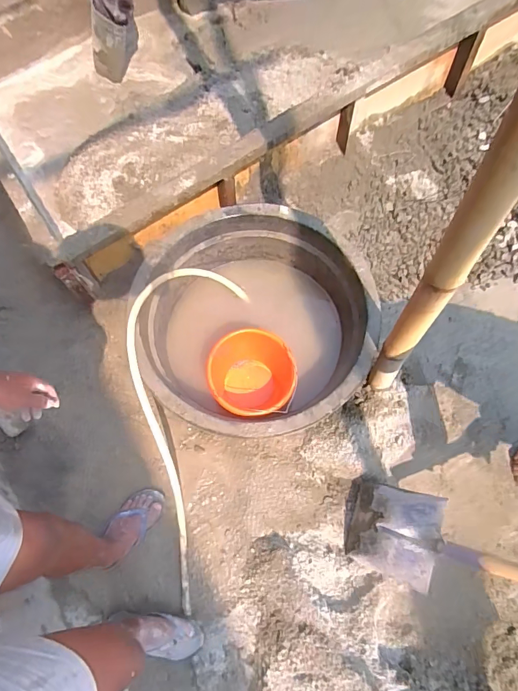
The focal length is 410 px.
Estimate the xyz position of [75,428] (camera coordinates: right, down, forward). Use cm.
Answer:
(-61.2, 28.7, 130.2)

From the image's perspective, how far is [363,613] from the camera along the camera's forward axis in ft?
3.271

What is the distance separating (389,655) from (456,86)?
5.836ft

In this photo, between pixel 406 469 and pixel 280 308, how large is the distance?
64.1 cm

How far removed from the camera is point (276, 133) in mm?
1269

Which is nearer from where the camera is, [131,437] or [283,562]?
[283,562]

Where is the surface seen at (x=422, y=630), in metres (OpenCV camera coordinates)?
(0.431, 0.765, 1.021)

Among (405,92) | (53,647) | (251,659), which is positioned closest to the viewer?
(53,647)

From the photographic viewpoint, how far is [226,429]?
1.020 meters

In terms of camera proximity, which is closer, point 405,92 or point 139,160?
point 139,160

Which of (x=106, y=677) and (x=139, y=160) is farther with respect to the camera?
(x=139, y=160)

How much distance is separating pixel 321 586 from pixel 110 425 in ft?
2.665

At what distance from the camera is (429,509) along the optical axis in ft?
3.140

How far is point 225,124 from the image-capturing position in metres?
1.415

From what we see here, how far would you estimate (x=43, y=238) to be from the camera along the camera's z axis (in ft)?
3.765

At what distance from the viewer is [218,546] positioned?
114.9 cm

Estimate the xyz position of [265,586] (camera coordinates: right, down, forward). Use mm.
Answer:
(15, 685, 1074)

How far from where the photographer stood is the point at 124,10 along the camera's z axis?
4.405 ft

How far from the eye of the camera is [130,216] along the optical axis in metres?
1.169

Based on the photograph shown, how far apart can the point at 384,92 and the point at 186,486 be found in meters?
1.362

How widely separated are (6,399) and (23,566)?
0.297m

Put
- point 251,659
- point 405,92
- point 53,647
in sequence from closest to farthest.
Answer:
1. point 53,647
2. point 251,659
3. point 405,92

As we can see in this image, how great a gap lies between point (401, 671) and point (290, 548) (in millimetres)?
389
